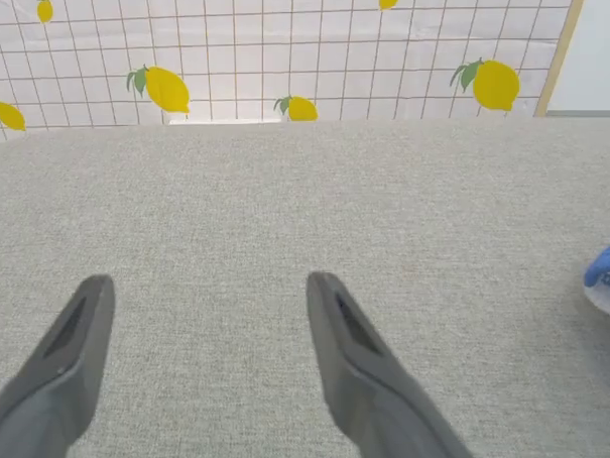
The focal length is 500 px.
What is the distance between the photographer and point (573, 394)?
8.83 inches

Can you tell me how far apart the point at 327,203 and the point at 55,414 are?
0.873ft

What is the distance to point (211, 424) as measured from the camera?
0.649 ft

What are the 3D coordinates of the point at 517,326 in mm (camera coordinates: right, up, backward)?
(96, -45, -251)

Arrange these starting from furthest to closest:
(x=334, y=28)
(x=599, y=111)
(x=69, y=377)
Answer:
(x=599, y=111)
(x=334, y=28)
(x=69, y=377)

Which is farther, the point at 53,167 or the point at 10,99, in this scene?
the point at 10,99

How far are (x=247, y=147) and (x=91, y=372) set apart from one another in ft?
1.079

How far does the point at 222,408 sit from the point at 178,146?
25.4cm

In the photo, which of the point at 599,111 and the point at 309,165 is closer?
the point at 309,165

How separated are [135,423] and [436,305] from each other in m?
0.154

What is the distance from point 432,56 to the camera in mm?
913

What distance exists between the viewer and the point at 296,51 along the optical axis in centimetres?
88.5

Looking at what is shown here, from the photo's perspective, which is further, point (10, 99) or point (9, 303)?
point (10, 99)

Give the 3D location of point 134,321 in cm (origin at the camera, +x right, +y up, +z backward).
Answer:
(-8.5, -4.6, -23.6)

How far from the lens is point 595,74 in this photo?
113.9cm

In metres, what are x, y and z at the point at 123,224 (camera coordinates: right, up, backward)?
(-0.115, 0.004, -0.301)

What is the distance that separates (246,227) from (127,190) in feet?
0.327

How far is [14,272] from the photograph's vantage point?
0.263m

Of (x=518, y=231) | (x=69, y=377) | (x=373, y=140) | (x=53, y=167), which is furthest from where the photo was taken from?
(x=373, y=140)

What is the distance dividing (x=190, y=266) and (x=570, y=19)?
2.841 feet

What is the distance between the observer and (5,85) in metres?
0.860

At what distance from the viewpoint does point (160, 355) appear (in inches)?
8.71

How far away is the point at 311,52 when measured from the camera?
88.7 centimetres
